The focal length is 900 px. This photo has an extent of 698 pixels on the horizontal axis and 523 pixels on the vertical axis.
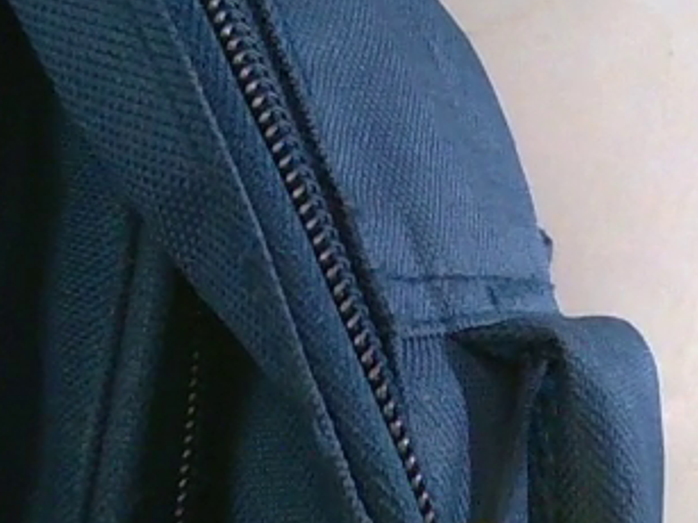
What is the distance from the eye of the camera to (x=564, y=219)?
0.223 meters

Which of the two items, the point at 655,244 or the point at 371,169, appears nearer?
the point at 371,169

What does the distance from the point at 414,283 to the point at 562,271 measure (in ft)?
0.439

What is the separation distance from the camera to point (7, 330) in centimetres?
11.4

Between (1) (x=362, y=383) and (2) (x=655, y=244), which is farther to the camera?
(2) (x=655, y=244)

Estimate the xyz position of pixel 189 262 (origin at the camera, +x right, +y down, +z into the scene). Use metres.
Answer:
(-0.014, 0.000, 0.082)

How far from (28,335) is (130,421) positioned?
0.018 metres

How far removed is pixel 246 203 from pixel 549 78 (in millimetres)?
164

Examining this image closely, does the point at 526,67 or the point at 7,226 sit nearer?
the point at 7,226

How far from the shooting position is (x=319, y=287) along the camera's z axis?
0.264 feet

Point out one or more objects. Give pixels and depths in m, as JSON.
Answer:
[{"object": "zip track", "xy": [271, 133], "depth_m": 0.083}]

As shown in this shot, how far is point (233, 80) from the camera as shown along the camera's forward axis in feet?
0.271

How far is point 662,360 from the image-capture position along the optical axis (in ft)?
0.729

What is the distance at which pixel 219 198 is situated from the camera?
0.262ft

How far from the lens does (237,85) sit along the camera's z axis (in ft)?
0.273

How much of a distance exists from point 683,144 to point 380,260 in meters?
0.163

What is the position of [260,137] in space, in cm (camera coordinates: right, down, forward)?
(-0.8, -1.1, 8.2)

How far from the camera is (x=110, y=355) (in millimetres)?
108
